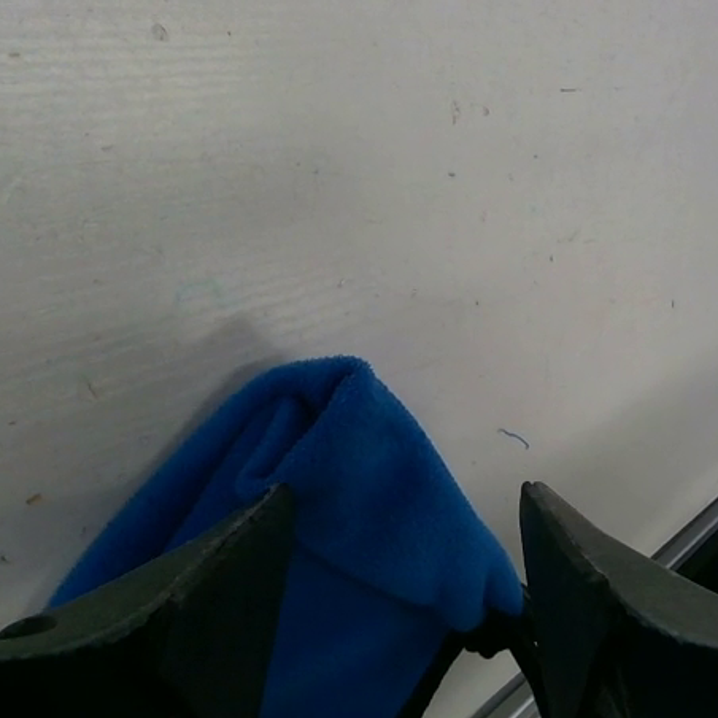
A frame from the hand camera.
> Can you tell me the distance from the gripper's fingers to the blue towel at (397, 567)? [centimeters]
5 cm.
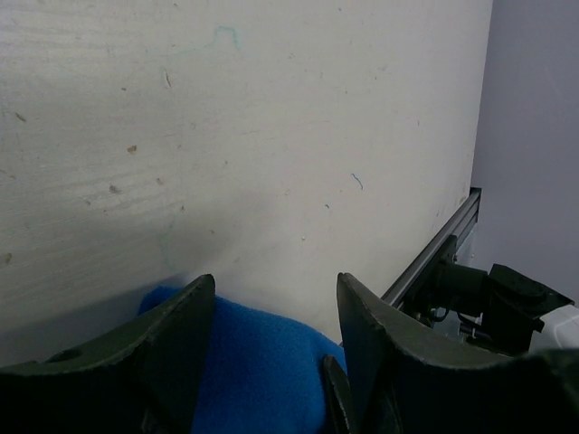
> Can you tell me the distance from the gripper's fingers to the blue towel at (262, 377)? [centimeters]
5 cm.
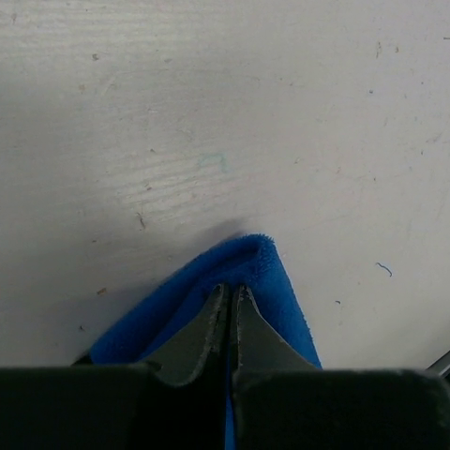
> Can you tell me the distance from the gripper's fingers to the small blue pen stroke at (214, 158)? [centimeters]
5 cm.
